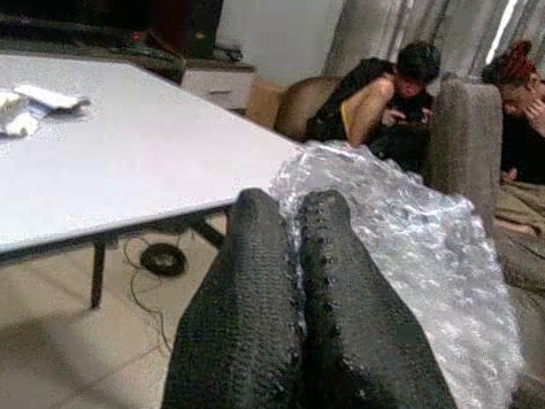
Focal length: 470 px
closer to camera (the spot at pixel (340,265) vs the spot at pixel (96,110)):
The spot at pixel (340,265)
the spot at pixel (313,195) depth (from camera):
3.9 inches
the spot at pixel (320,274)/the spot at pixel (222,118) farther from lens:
The spot at pixel (222,118)
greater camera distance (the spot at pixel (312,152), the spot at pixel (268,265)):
The spot at pixel (312,152)
